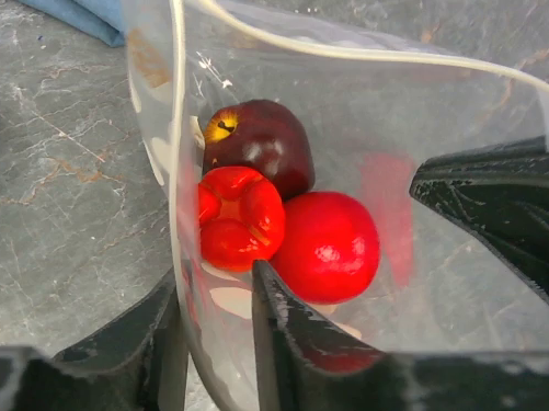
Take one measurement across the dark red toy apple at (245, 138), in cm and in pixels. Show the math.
Real span: about 7.5 cm
Edge pixels: (208, 124), (313, 164)
Span in the image = sqrt((313 - 208)^2 + (164 - 124)^2) = 112 px
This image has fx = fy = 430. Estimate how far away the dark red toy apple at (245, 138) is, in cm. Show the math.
Depth = focal length * real span / span in the image = 430 * 7.5 / 112 = 28.8 cm
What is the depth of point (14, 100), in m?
0.303
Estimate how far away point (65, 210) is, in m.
0.301
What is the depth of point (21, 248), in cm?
28.8
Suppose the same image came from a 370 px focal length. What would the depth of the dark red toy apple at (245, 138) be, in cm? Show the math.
Depth = focal length * real span / span in the image = 370 * 7.5 / 112 = 24.8 cm
